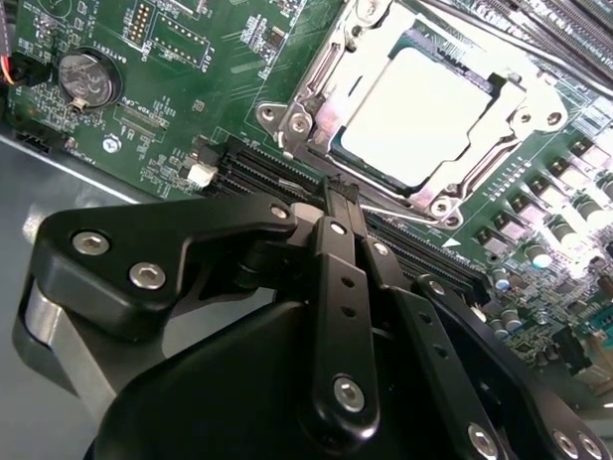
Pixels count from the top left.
Question: In this picture, how far from the camera is point [491, 445]? Answer in a sentence.
Answer: From the viewpoint of this photo, point [491, 445] is 6.6 cm away.

Question: Can you tell how far the cpu cover near [313, 85] is from the camera? Answer in a sentence.
Answer: The depth at the cpu cover near [313, 85] is 14.2 cm.

Question: Compute the depth of point [332, 204] in camera coordinates. Answer in a sentence.
Answer: Point [332, 204] sits 14.0 cm from the camera.

Question: Range to point [557, 224]? Answer in a sentence.
Answer: Relative to the camera, point [557, 224] sits at a depth of 17.5 cm.

Question: Is point [293, 251] further back in the scene than point [564, 132]? Write 1 for yes and 0 for no.
Answer: 0

Question: Give me the depth of point [191, 38]. Answer in a sentence.
Answer: Relative to the camera, point [191, 38] sits at a depth of 14.1 cm.

Question: Along the viewing direction, how far away is point [232, 35]? Answer in a sentence.
Answer: Relative to the camera, point [232, 35] sits at a depth of 13.9 cm.

